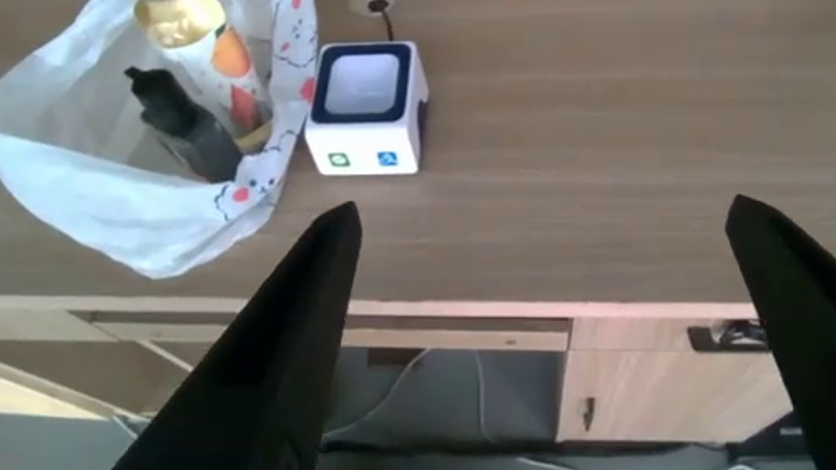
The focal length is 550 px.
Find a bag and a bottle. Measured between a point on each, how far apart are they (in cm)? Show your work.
Bag: pixel (59, 132), depth ≈ 48.7 cm
Bottle: pixel (180, 15), depth ≈ 42.8 cm
Difference in the image plane ≈ 16.5 cm
Depth difference = 48.7 − 42.8 = 5.9 cm
Distance = √(difference in the image plane² + depth difference²) = √(16.5² + 5.9²) = 17.5 cm
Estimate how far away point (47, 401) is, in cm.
100.3
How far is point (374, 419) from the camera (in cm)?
110.1
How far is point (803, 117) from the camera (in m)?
0.522
